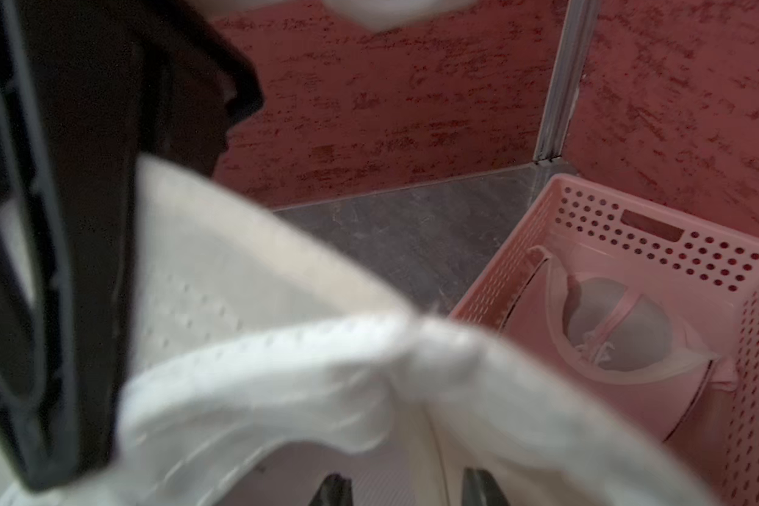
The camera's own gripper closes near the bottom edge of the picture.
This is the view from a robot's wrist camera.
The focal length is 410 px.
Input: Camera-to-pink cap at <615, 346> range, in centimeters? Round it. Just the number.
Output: 44
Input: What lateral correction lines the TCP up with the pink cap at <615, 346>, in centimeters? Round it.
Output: 22 to the right
